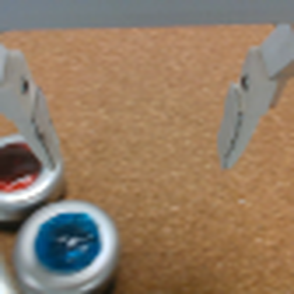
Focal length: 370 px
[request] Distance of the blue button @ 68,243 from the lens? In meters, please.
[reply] Estimated at 0.236m.
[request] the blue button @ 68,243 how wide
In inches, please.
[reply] Roughly 1.5in.
